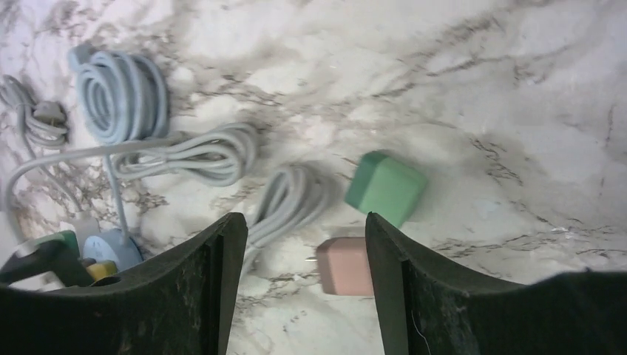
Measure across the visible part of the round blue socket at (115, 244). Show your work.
Actual size: about 4.1 cm
Edges: (110, 260), (121, 231)
Apparent size = sqrt((121 - 110)^2 + (260 - 231)^2) = 31 px
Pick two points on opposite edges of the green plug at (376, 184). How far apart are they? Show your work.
Actual size: about 4.7 cm
Edges: (354, 174), (416, 203)
Apparent size = sqrt((416 - 354)^2 + (203 - 174)^2) = 68 px
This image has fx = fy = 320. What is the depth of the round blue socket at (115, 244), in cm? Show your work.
Depth = focal length * actual size / apparent size = 320 * 4.1 / 31 = 42.3 cm
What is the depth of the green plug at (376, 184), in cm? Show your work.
Depth = focal length * actual size / apparent size = 320 * 4.7 / 68 = 22.1 cm
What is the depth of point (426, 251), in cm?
9.4
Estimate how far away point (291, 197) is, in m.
0.26
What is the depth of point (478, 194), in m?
0.22
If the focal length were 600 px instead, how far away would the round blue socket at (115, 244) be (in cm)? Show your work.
Depth = focal length * actual size / apparent size = 600 * 4.1 / 31 = 79.4 cm
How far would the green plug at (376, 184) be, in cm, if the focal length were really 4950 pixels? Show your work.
Depth = focal length * actual size / apparent size = 4950 * 4.7 / 68 = 342.1 cm
